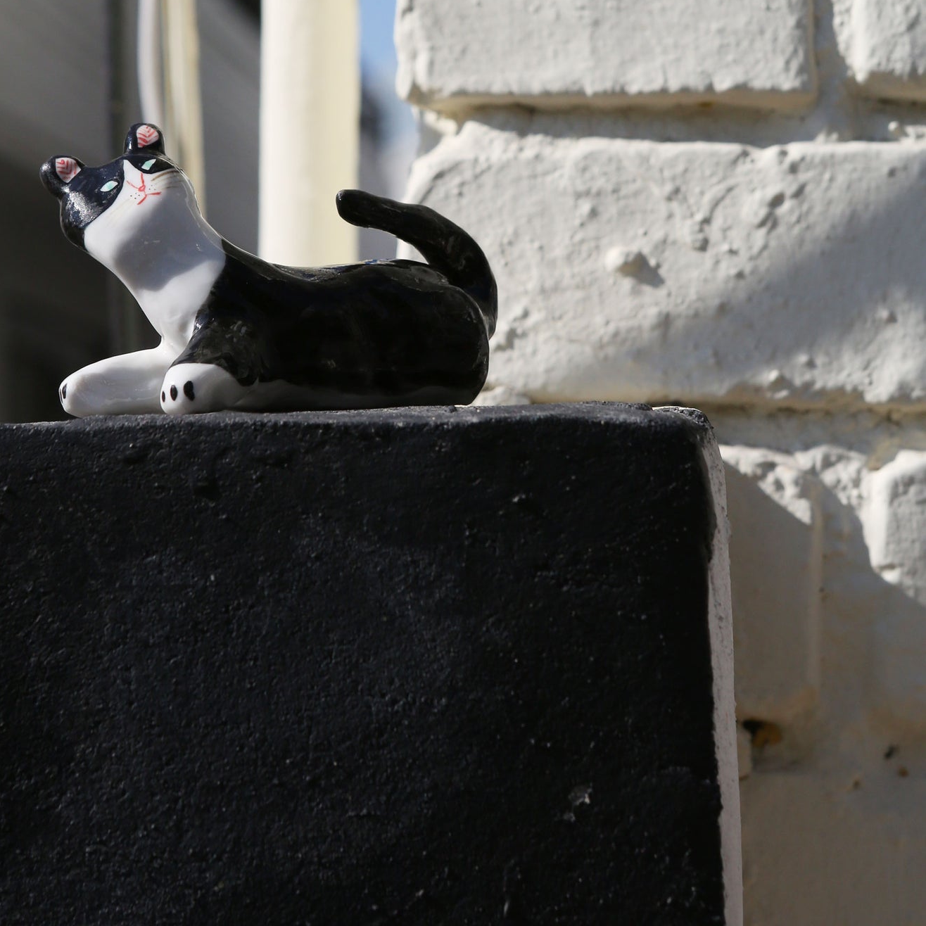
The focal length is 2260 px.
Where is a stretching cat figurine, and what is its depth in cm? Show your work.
Location: (267, 302)
Edges: (63, 229), (487, 345)
Span in the image = sqrt((487 - 63)**2 + (345 - 229)**2) = 440 px
Real span ~ 9.9 cm
Distance from the camera = focal length * real span / span in the image = 2260 * 9.9 / 440 = 50.9 cm
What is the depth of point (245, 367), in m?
0.492
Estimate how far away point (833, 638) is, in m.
0.568
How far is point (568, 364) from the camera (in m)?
0.590
